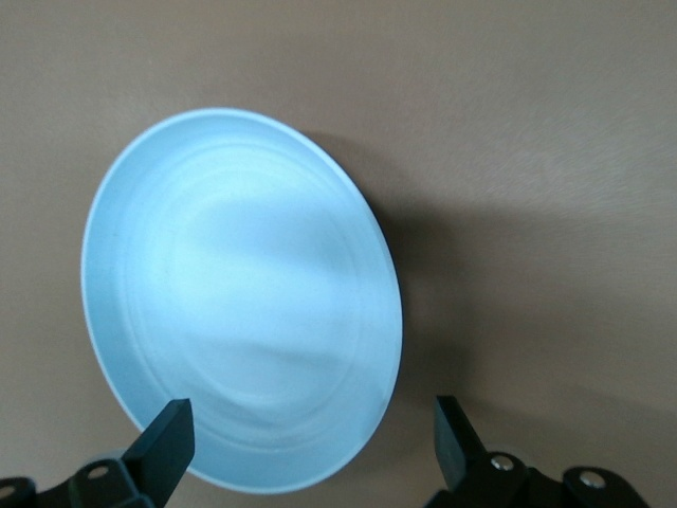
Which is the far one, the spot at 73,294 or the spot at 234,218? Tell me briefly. The spot at 73,294.
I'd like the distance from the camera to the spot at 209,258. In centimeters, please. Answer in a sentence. It's roughly 24.0 centimeters from the lens.
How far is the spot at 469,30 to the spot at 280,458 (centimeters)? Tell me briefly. roughly 23.3 centimeters
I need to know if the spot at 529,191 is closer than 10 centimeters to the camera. No
